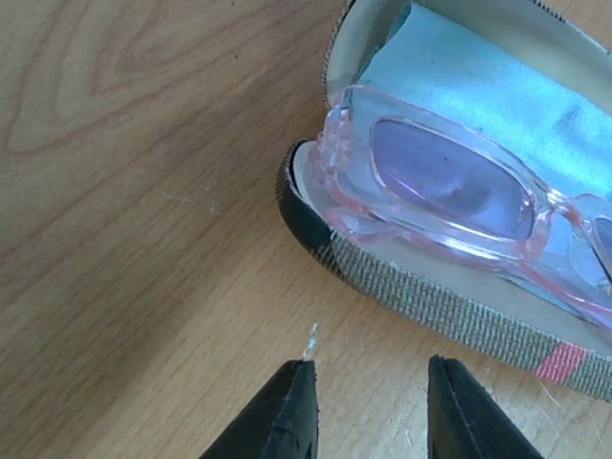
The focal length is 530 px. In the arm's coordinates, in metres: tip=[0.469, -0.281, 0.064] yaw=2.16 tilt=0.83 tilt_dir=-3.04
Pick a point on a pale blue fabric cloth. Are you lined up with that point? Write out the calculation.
Pale blue fabric cloth: pixel (432, 63)
Going straight down, the gripper lands at: (285, 380)
Error right in the image: about 0.031 m
Error up in the image: about 0.086 m
Image right, in the arm's axes = (cos(yaw), sin(yaw)) = (cos(2.16), sin(2.16)) = (-0.556, 0.831)
Image up, in the arm's axes = (-sin(yaw), cos(yaw)) = (-0.831, -0.556)
Move = error right * image right + error up * image up = 0.031 * (-0.556, 0.831) + 0.086 * (-0.831, -0.556) = (-0.089, -0.022) m
Target = tip + move = (0.469, -0.281) + (-0.089, -0.022) = (0.380, -0.303) m
Length of the move = sqrt((-0.089)^2 + (-0.022)^2) = 0.092 m
Lined up (within 0.02 m)? 0.092 >= 0.02, so no
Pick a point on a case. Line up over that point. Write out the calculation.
Case: pixel (471, 306)
Going straight down, the gripper lands at: (285, 380)
Error right in the image: about 0.023 m
Error up in the image: about 0.016 m
Image right, in the arm's axes = (cos(yaw), sin(yaw)) = (cos(2.16), sin(2.16)) = (-0.556, 0.831)
Image up, in the arm's axes = (-sin(yaw), cos(yaw)) = (-0.831, -0.556)
Move = error right * image right + error up * image up = 0.023 * (-0.556, 0.831) + 0.016 * (-0.831, -0.556) = (-0.026, 0.010) m
Target = tip + move = (0.469, -0.281) + (-0.026, 0.010) = (0.443, -0.271) m
Length of the move = sqrt((-0.026)^2 + 0.010^2) = 0.028 m
Lined up before moving (within 0.02 m)? 0.028 >= 0.02, so no
